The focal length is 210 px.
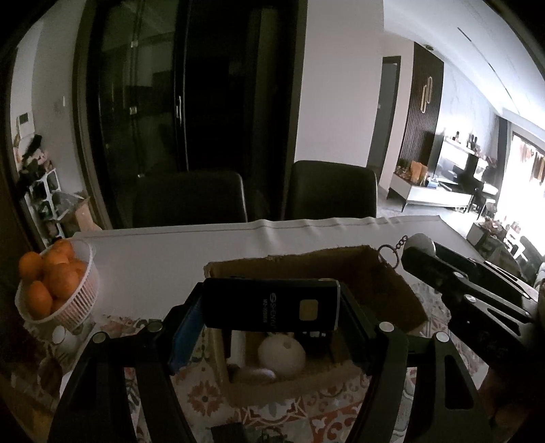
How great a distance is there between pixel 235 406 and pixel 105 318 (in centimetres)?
29.2

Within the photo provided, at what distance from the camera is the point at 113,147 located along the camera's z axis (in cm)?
110.0

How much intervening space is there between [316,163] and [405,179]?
2.114 meters

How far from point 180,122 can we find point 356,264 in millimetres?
1323

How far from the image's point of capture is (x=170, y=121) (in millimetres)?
1114

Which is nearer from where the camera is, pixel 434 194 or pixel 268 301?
pixel 268 301

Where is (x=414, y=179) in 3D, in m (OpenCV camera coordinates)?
(1.811, -0.653, 2.125)

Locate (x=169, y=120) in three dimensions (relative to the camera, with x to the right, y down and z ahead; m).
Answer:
(-0.655, -0.720, 1.106)

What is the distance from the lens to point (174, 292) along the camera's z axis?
366 mm

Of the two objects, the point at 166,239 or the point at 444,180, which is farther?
the point at 444,180

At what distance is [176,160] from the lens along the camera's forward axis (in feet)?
4.205

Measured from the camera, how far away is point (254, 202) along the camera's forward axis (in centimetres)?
168.1

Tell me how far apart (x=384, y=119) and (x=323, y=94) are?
6.650 ft

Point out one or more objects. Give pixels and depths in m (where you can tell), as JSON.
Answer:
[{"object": "table", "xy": [170, 252], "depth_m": 0.455}, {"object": "short chain", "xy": [390, 254]}]

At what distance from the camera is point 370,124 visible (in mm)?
1252

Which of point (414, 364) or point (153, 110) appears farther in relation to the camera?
point (153, 110)

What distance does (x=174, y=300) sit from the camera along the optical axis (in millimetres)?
351

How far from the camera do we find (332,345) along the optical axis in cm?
28.7
